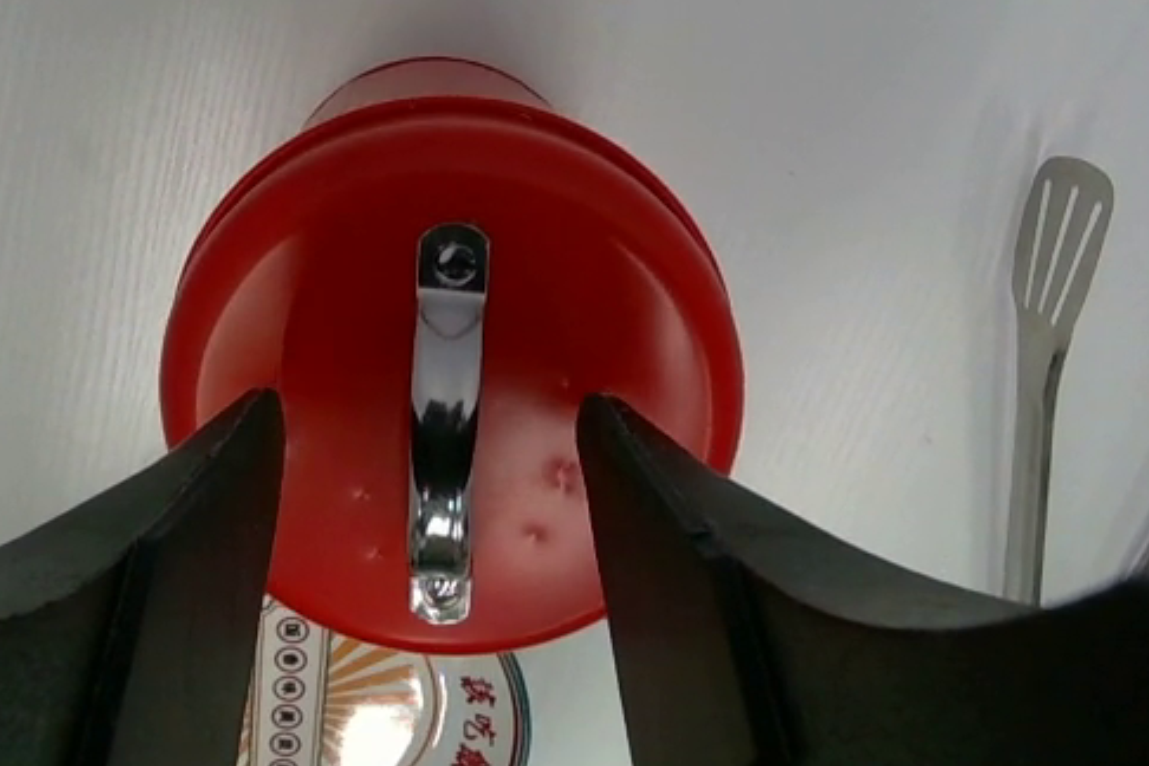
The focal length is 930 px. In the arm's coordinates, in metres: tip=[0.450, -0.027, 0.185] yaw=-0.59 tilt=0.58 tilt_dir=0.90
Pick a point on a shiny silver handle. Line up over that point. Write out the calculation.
Shiny silver handle: at (455, 251)
Where the gripper would land: (438, 414)
Error right in the image ≈ 0.003 m
Error up in the image ≈ 0.026 m
Image right, in the arm's axes = (cos(yaw), sin(yaw)) = (cos(-0.59), sin(-0.59)) = (0.831, -0.556)
Image up, in the arm's axes = (-sin(yaw), cos(yaw)) = (0.556, 0.831)
Move = error right · image right + error up · image up = 0.003 · (0.831, -0.556) + 0.026 · (0.556, 0.831) = (0.017, 0.020) m
New position = tip + move = (0.450, -0.027) + (0.017, 0.020) = (0.467, -0.007) m
Distance to move = √(0.017² + 0.020²) = 0.026 m
Lined up before the move (within 0.02 m)? 0.026 ≥ 0.02, so no
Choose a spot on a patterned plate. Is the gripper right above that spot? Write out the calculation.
Patterned plate: at (391, 750)
Where the gripper would land: (438, 414)
Error right in the image ≈ -0.011 m
Error up in the image ≈ -0.225 m
Image right, in the arm's axes = (cos(yaw), sin(yaw)) = (cos(-0.59), sin(-0.59)) = (0.831, -0.556)
Image up, in the arm's axes = (-sin(yaw), cos(yaw)) = (0.556, 0.831)
Move = error right · image right + error up · image up = -0.011 · (0.831, -0.556) + (-0.225) · (0.556, 0.831) = (-0.134, -0.181) m
New position = tip + move = (0.450, -0.027) + (-0.134, -0.181) = (0.316, -0.208) m
Distance to move = √((-0.134)² + (-0.181)²) = 0.225 m
Lined up (within 0.02 m)? 0.225 ≥ 0.02, so no
